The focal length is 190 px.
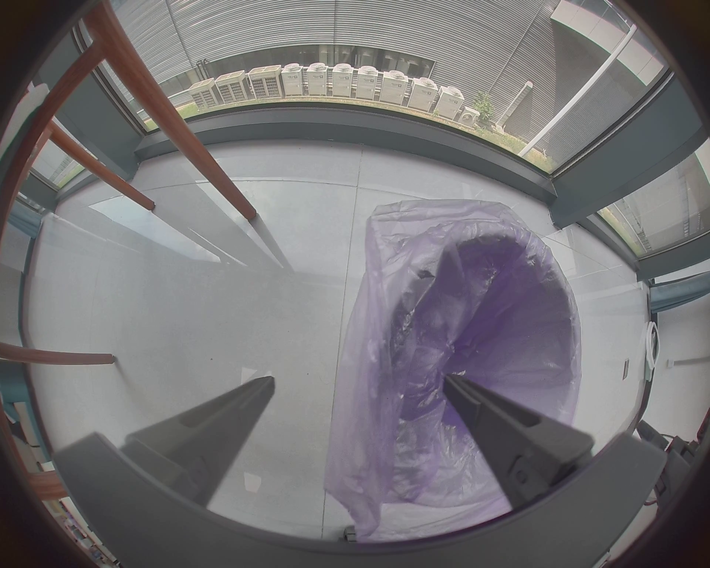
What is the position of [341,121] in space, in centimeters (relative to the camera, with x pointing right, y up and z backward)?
(-3.0, 37.8, -36.2)

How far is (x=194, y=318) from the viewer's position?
312mm

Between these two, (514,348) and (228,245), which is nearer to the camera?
(514,348)

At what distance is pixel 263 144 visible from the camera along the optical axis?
1.289 ft

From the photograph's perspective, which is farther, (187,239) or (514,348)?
(187,239)

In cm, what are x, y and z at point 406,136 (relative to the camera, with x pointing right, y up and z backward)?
(12.1, 34.6, -37.2)

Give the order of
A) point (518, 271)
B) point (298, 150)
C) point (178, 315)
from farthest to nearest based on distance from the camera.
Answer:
point (298, 150), point (178, 315), point (518, 271)

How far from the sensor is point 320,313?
336 millimetres

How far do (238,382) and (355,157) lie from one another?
1.758 feet

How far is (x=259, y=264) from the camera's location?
13.48 inches

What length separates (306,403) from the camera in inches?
11.96

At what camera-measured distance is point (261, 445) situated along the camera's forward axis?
0.913ft

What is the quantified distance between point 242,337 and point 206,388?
5.41 inches

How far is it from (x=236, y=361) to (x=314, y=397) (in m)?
0.16

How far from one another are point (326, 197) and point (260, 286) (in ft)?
0.73

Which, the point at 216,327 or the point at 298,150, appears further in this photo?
the point at 298,150

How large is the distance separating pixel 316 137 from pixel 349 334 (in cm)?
45.8

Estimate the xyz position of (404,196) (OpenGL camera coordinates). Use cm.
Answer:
(11.1, 19.4, -39.3)

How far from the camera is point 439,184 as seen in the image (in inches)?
16.03

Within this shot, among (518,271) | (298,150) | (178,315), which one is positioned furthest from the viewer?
(298,150)

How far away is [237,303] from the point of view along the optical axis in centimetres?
32.6

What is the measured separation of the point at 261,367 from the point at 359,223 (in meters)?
0.33

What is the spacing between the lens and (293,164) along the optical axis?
38.8 cm
